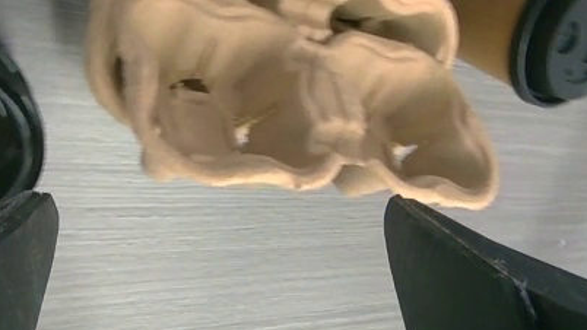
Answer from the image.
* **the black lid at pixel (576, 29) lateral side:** right
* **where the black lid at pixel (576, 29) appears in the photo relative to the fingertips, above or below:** above
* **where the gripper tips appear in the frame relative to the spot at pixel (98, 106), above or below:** below
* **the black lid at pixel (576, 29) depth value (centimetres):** 33
